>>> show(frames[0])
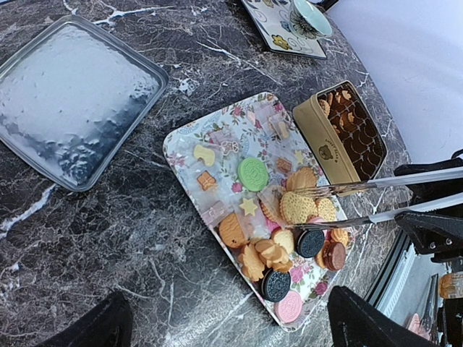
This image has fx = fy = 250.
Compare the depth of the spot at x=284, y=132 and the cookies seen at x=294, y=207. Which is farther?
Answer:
spot at x=284, y=132
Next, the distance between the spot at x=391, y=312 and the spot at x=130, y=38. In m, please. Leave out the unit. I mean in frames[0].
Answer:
0.72
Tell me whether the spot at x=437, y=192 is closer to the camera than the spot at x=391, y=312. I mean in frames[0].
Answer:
Yes.
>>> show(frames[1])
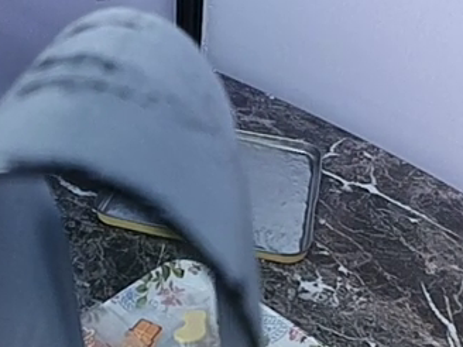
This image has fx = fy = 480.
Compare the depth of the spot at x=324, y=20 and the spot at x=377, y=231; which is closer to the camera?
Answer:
spot at x=377, y=231
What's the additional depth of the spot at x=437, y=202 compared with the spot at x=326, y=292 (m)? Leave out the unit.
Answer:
0.12
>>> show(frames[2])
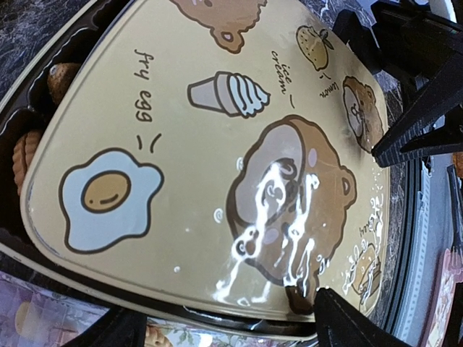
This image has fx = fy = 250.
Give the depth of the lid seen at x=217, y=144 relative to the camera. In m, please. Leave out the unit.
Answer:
0.09
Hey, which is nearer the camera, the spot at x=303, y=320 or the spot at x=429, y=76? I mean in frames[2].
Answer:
spot at x=303, y=320
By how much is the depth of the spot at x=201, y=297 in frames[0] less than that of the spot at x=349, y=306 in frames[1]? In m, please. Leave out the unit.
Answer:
0.10
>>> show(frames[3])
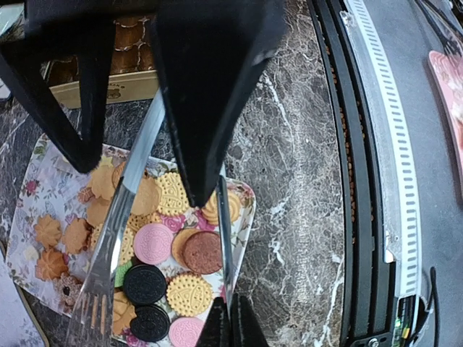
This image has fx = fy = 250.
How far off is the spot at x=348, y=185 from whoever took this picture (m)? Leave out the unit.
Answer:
0.28
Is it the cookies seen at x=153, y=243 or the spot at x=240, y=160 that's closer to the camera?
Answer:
cookies seen at x=153, y=243
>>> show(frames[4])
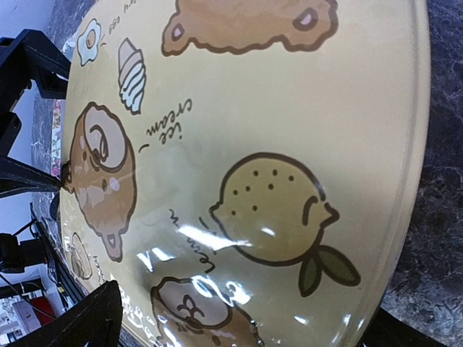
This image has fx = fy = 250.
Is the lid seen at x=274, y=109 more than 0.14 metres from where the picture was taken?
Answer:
No.
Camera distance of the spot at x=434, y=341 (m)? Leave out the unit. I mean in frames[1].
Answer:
0.32
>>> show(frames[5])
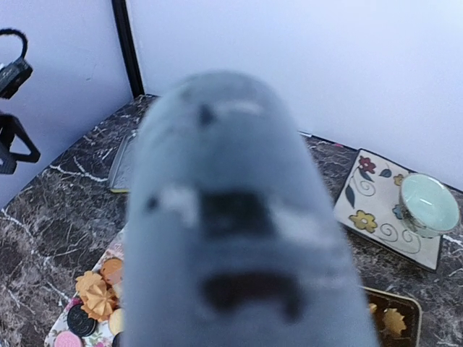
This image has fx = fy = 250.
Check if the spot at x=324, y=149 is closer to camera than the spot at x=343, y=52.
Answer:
No.
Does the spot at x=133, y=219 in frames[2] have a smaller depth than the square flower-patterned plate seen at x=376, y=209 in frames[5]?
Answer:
Yes.
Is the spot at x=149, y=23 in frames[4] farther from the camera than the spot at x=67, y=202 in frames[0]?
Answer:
No.
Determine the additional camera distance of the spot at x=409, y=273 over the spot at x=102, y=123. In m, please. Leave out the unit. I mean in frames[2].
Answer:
0.21
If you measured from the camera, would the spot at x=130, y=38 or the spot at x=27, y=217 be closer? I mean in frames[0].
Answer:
spot at x=27, y=217
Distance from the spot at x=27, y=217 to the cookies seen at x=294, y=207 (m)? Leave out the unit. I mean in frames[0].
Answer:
0.30
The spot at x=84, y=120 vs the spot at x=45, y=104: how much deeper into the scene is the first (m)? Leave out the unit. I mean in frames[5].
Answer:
0.12
